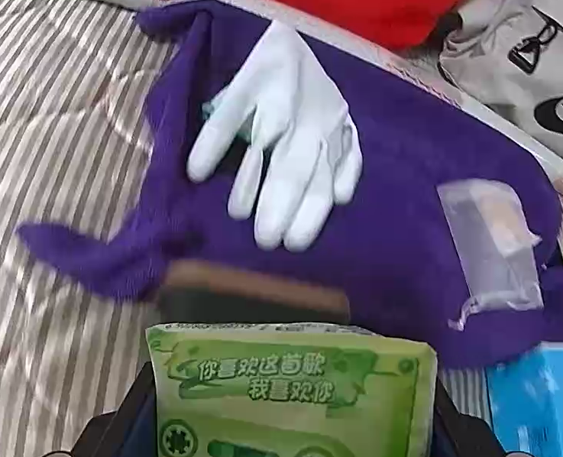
Operator: 30 centimetres: is the surface at <14, 298> farther than that from the camera? (Y/N)
Robot: N
Operator: If I'm looking through this camera, how far away is the surface at <20, 322>? Round it.
Robot: 19 centimetres
Operator: Find the distance between the surface at <51, 197> and the camera. Round it.
Robot: 22 centimetres
Operator: what is distance between the surface at <69, 289> and the surface at <20, 322>
Round it.
Robot: 3 centimetres
Operator: Measure how far the surface at <308, 351> and the surface at <77, 9> are from each other. Round it.
Robot: 31 centimetres
Operator: please estimate depth for the surface at <77, 9>
Round it.
Robot: 29 centimetres
Operator: Check whether the distance from the camera to the surface at <72, 0> is below 20 centimetres. (Y/N)
Robot: N
